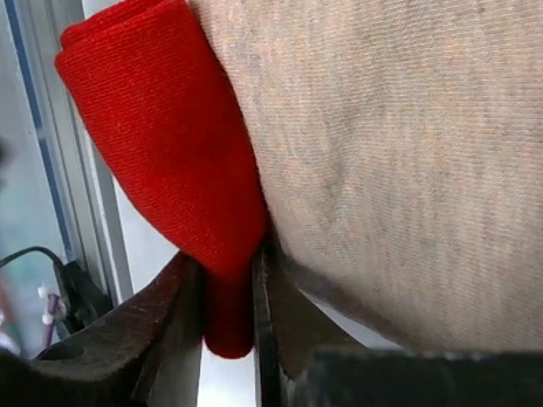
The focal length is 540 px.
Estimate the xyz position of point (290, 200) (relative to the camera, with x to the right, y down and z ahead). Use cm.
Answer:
(0.4, -0.1, 12.3)

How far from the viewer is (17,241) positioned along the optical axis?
1.531 ft

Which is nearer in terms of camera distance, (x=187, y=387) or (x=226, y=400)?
(x=187, y=387)

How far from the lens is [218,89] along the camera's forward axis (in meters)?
0.12

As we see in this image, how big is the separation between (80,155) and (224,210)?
0.16 m

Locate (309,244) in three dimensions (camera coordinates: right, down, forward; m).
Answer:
(0.009, 0.010, 0.128)

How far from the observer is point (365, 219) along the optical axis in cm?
11.8

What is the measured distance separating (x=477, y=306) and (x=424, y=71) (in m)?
0.05

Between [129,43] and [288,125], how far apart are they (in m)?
0.04

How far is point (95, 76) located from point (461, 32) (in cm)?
7.3

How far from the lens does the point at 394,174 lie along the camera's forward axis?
0.11 m

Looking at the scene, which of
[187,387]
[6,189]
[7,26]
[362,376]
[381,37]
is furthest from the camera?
[6,189]

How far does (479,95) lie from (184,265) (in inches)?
2.81

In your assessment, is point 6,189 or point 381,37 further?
point 6,189

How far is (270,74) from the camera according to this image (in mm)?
112

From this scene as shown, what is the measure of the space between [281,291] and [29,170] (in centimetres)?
29.0

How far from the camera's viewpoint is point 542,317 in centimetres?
9.7

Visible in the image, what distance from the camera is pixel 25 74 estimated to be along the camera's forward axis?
27.6 cm

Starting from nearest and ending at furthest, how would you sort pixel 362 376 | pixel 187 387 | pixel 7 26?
pixel 362 376 → pixel 187 387 → pixel 7 26

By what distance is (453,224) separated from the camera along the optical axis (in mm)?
103

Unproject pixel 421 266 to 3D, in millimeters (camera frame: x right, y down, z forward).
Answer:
(31, 13, 112)

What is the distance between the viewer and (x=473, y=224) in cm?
10.0

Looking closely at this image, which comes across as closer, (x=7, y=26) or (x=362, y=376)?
(x=362, y=376)
